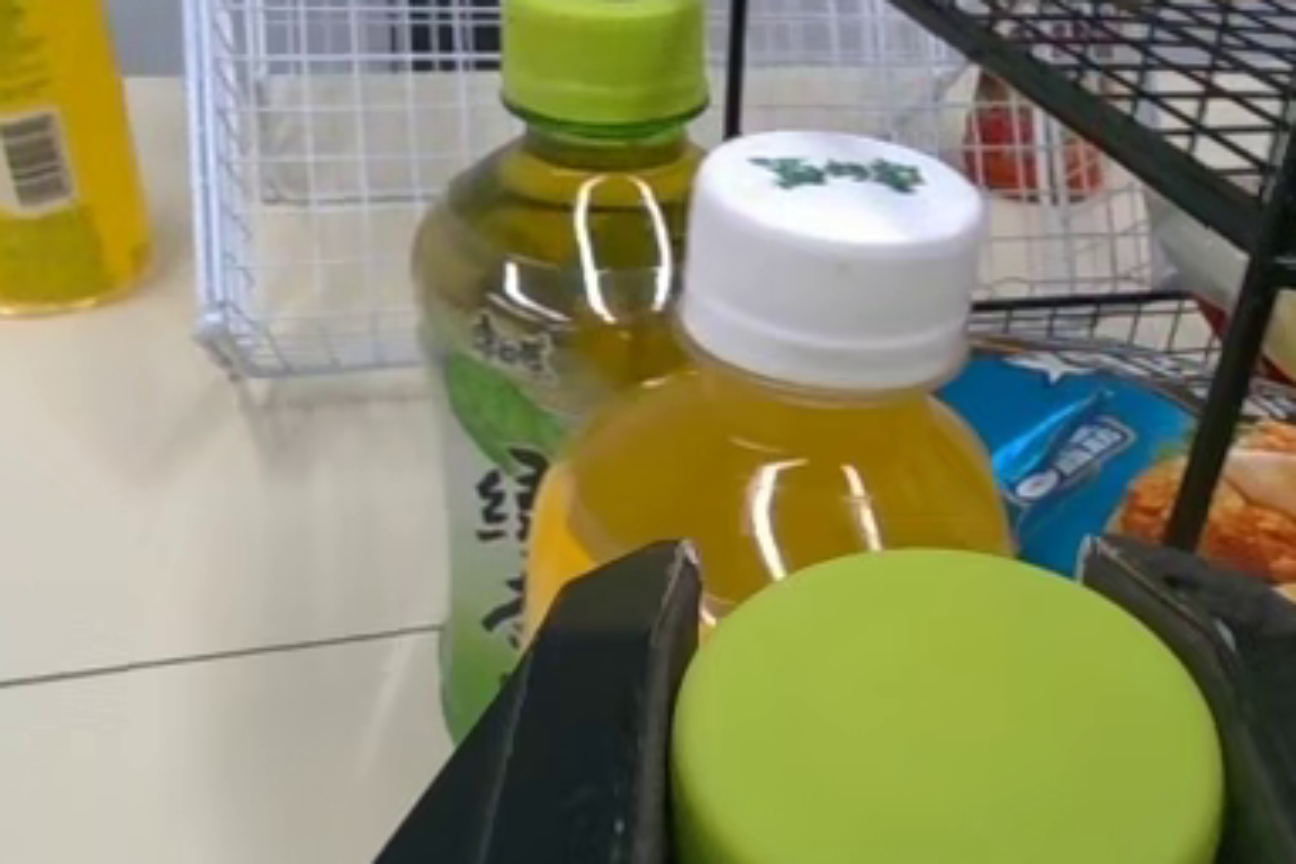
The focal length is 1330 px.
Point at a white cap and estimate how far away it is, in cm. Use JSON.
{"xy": [831, 244], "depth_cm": 11.6}
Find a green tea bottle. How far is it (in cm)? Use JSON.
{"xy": [548, 251], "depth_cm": 19.9}
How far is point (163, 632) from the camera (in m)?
0.312
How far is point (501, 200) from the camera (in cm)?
20.3
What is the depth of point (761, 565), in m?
0.129
